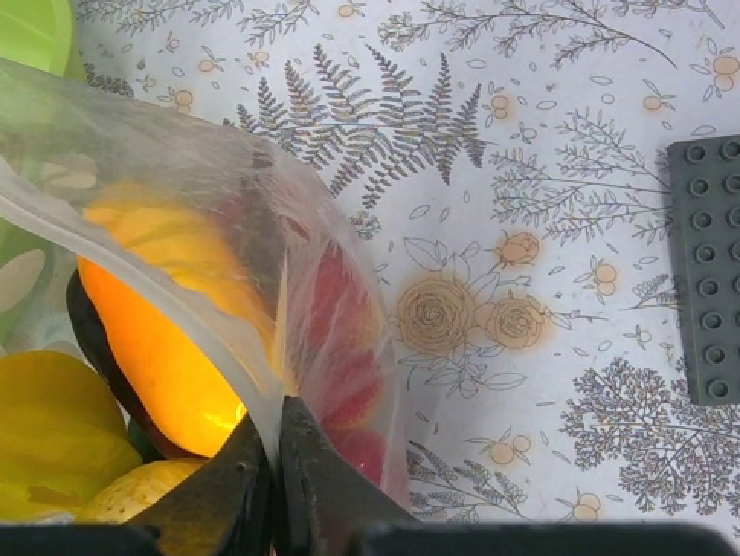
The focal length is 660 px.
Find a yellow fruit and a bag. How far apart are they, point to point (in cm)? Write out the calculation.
Yellow fruit: pixel (35, 410), depth: about 22.8 cm
Bag: pixel (3, 130), depth: about 16.6 cm
Difference across the image: about 7.9 cm
Depth difference = 22.8 - 16.6 = 6.2 cm
Straight-line distance = sqrt(difference across the image^2 + depth difference^2) = sqrt(7.9^2 + 6.2^2) = 10.0 cm
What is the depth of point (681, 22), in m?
0.354
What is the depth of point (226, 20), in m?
0.398
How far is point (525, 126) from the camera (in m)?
0.358
